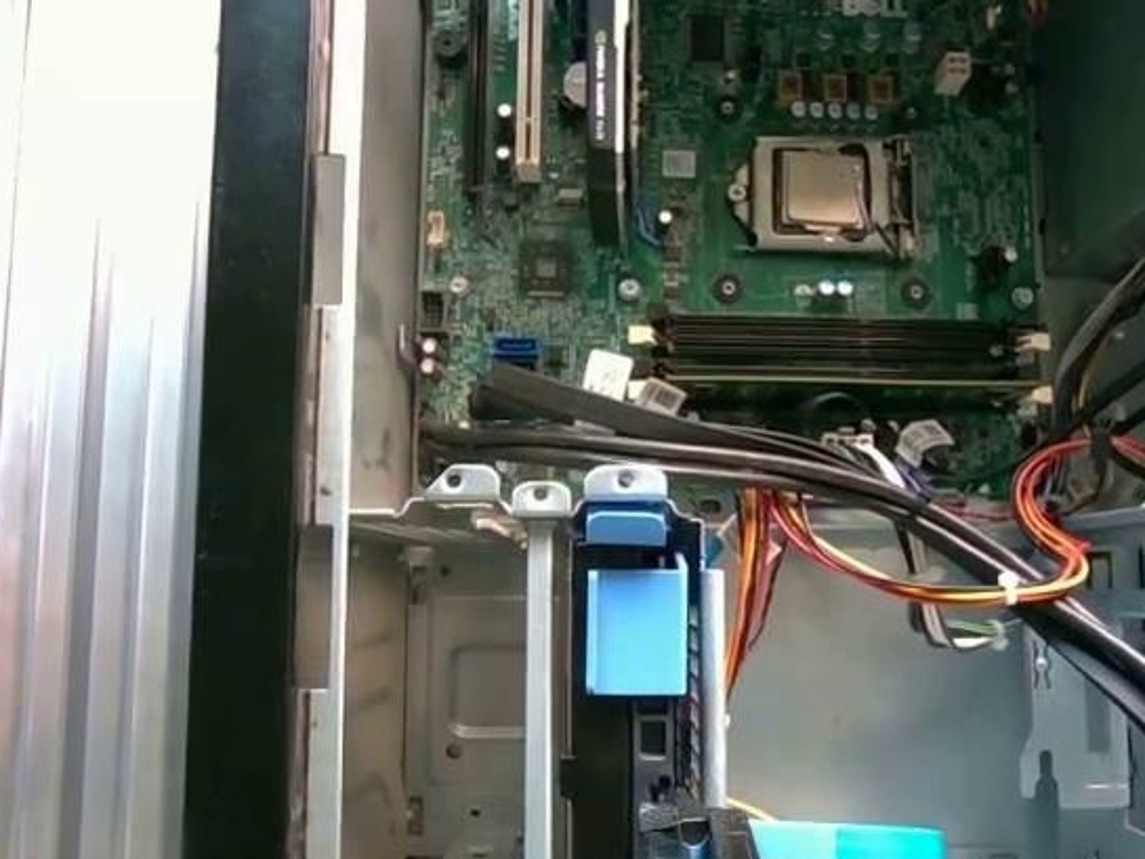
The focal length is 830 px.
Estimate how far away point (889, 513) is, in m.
0.261
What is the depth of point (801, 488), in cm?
25.7
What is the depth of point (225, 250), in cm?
15.8
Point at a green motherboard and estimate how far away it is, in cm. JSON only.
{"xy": [820, 194], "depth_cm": 32.5}
